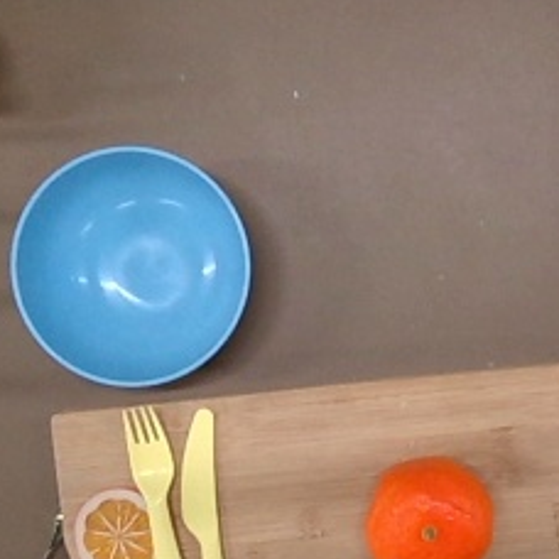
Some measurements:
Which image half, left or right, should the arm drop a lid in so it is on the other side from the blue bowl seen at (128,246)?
right

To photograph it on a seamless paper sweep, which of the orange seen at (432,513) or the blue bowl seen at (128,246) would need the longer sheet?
the blue bowl

